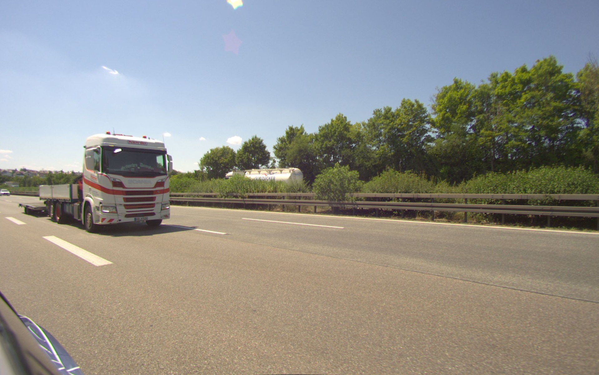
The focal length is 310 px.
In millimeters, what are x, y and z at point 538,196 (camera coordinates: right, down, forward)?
(8674, 341, 11096)

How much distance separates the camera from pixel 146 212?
13.7m

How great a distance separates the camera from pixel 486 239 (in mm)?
8550

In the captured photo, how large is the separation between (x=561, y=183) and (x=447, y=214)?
4094mm

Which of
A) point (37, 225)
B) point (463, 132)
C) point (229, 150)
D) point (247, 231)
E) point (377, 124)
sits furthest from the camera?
point (229, 150)

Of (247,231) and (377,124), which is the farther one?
(377,124)

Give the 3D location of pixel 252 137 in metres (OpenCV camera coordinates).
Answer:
(-8.06, -9.02, 59.70)

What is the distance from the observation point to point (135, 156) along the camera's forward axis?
13262mm

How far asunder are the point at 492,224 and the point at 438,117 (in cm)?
2853

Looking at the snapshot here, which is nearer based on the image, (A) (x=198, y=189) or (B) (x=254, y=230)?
(B) (x=254, y=230)

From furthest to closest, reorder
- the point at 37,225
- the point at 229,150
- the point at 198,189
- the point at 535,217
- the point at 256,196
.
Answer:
the point at 229,150 → the point at 198,189 → the point at 256,196 → the point at 37,225 → the point at 535,217

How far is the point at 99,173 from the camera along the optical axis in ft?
40.7

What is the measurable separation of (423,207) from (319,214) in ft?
19.5

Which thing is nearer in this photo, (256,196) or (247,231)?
(247,231)

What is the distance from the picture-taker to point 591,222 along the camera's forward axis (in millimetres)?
10863

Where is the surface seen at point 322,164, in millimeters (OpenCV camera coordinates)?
(4300, -3293, 47890)

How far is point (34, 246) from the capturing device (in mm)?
8563

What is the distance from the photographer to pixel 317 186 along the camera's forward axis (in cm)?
1778

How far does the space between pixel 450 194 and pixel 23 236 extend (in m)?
16.1

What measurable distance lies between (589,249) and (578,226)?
5303 mm

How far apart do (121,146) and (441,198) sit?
13.8 meters

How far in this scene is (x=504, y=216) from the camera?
12614 millimetres

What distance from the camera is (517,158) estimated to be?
35.7 meters
